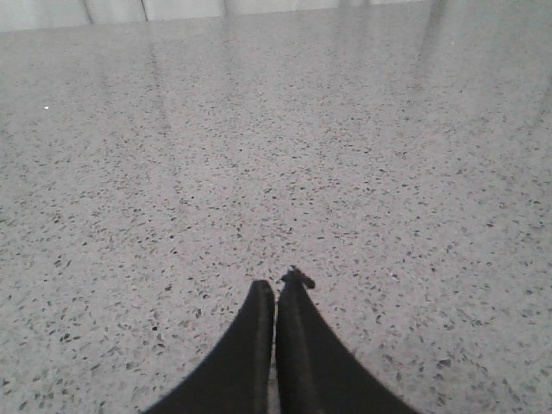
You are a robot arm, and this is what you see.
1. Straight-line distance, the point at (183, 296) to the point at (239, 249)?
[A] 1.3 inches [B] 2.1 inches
A
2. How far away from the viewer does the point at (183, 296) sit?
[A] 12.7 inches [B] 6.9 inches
B
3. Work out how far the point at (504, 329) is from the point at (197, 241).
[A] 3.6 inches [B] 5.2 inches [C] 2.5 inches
B
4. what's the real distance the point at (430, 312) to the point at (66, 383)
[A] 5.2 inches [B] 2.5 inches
A
